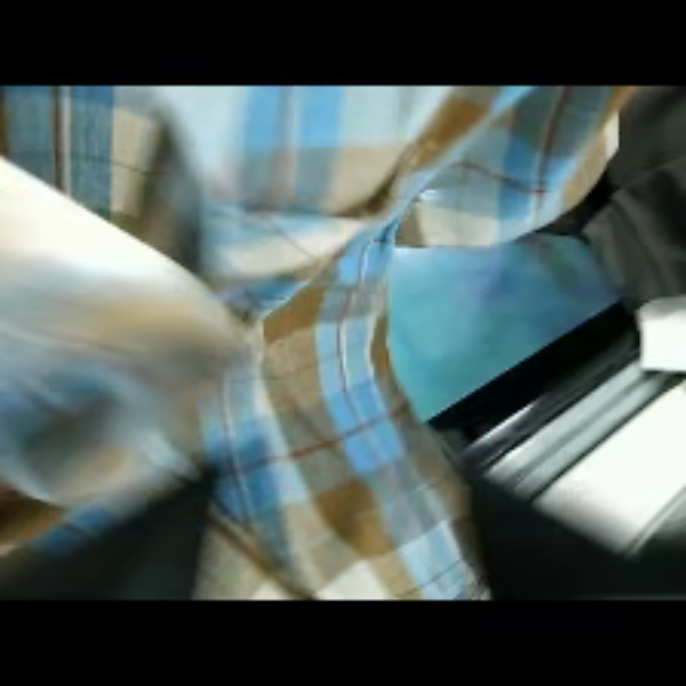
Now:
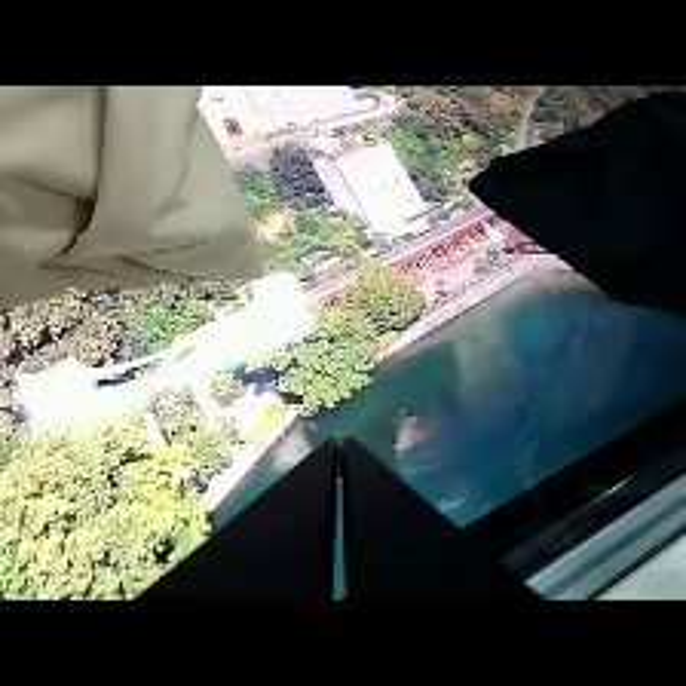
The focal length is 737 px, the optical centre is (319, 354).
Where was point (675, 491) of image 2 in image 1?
[584, 409]
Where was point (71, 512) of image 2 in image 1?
out of view
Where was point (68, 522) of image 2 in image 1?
out of view
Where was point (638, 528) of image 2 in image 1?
[551, 445]
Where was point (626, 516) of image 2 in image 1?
[539, 434]
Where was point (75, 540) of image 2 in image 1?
out of view
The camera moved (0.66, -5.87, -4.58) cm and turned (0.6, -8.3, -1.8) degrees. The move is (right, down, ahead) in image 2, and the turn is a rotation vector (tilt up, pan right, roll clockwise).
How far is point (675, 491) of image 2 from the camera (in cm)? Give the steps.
Same point in image 1: (584, 409)
Lens distortion: small
Corrected for the turn = (584, 409) rotated by (-0.6, 8.3, 1.8) degrees = (710, 431)
Disparity in y = 431 − 491 = -60 px
Pixels from centre = 431 − 354 = 77 px
Depth = (focal length × move down − pixels from centre × move ahead) ÷ disparity = (737 × (-5.87) − 77 × (-4.58)) ÷ (-60) = (-4326.19 − (-352.66)) ÷ (-60) = -3973.53 ÷ (-60) = 66.2 cm
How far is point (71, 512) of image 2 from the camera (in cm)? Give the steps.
Same point in image 1: out of view, so can't triangulate
Depth by eye ≈ 49.4 cm
